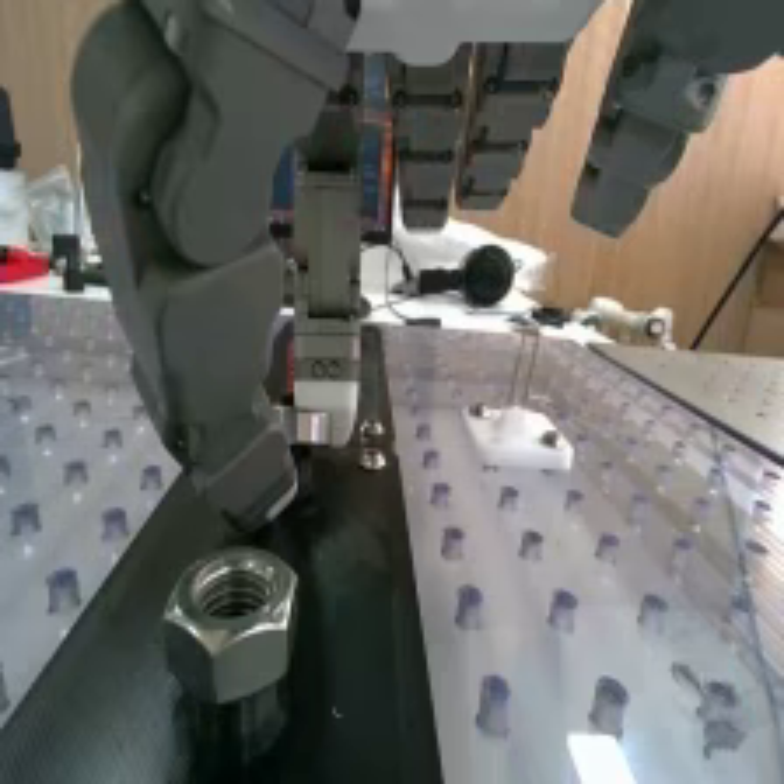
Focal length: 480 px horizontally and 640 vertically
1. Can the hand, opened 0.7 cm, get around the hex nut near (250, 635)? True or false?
false
